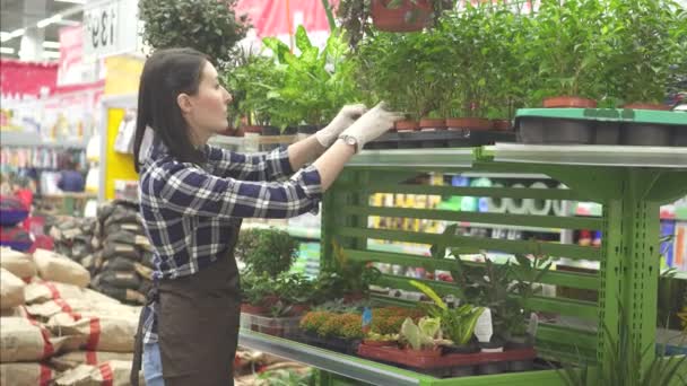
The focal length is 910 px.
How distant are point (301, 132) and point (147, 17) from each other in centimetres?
97

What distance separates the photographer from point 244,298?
3.20 meters

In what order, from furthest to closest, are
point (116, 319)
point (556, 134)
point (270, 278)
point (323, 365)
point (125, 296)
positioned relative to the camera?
1. point (125, 296)
2. point (116, 319)
3. point (270, 278)
4. point (323, 365)
5. point (556, 134)

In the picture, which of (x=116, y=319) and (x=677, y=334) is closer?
(x=677, y=334)

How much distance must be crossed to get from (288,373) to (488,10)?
2.20m

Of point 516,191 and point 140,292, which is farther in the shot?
point 140,292

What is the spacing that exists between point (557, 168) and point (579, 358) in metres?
0.53

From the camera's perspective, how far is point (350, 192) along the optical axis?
3.67m

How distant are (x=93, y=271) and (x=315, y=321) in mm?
4688

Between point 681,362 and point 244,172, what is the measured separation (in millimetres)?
1384

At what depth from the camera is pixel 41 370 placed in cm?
458

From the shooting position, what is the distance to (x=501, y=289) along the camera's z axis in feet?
8.47

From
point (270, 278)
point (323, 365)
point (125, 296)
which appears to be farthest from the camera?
point (125, 296)

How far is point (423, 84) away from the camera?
2553mm

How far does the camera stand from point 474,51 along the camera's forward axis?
8.02 feet

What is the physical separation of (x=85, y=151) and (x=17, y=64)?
1.89 m

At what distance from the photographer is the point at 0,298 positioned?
4828mm

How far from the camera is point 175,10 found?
348cm

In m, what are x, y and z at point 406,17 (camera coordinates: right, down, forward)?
(0.17, -0.47, 2.43)

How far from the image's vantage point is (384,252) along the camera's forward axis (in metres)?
3.52

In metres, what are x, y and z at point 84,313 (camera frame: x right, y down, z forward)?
(-1.42, 0.66, 4.99)

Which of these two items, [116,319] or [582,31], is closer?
[582,31]

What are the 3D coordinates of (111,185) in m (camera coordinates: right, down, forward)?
(-2.06, -0.07, 8.11)
